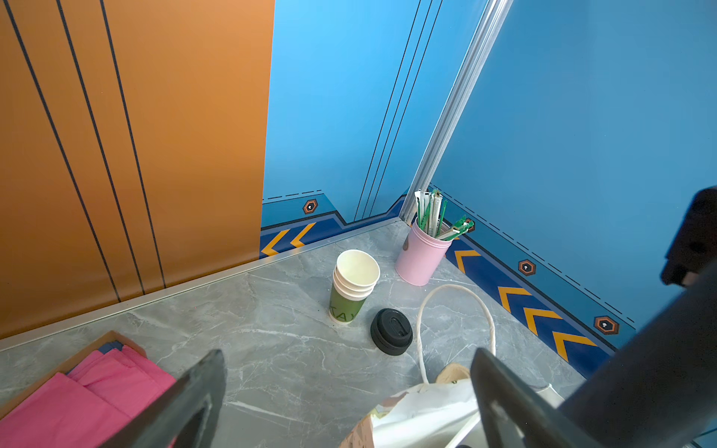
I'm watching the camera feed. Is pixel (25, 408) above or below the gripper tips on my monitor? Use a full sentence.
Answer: Pixel (25, 408) appears below the gripper tips in the picture.
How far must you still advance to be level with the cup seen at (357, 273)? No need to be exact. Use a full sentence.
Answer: For the fingertips to be even with the cup seen at (357, 273), the arm must advance 34cm.
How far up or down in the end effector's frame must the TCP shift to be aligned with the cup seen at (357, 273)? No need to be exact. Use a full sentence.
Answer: The gripper's vertical error to the cup seen at (357, 273), expressed in its own frame, is 22cm down.
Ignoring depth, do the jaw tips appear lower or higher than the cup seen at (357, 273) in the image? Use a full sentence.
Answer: The jaw tips are lower in the image.
